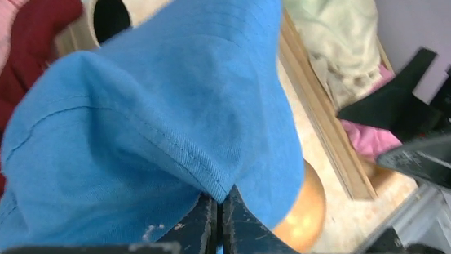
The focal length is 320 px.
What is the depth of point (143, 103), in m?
0.126
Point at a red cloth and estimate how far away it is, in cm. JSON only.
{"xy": [46, 14], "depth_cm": 29.4}
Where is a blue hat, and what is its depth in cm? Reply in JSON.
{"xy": [162, 116], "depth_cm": 12.4}
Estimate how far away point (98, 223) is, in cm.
13.0
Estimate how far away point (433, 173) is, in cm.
28.9
